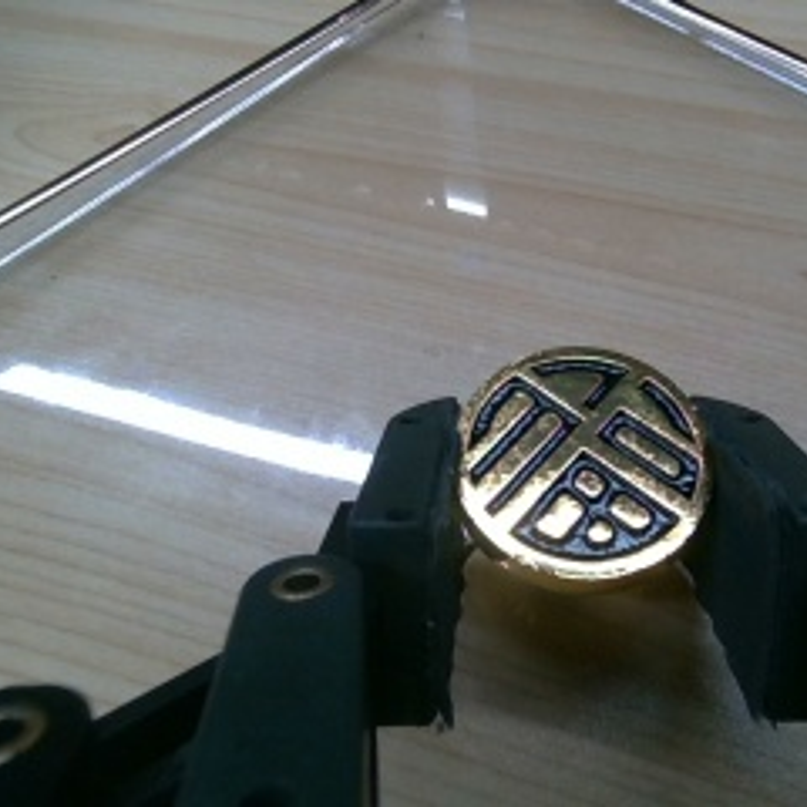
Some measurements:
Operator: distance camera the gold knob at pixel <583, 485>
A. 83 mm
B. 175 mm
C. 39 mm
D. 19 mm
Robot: A. 83 mm
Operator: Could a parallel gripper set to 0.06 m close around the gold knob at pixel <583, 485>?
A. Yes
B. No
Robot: A. Yes
